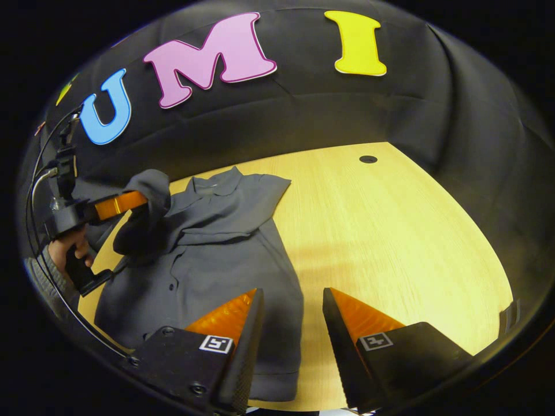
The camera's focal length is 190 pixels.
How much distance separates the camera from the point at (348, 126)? approx. 53.4 cm
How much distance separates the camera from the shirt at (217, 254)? approx. 33.2 cm
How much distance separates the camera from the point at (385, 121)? approx. 50.0 cm
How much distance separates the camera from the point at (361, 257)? approx. 25.8 cm
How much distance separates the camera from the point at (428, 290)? approx. 17.1 cm
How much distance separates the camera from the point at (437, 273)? approx. 18.4 cm
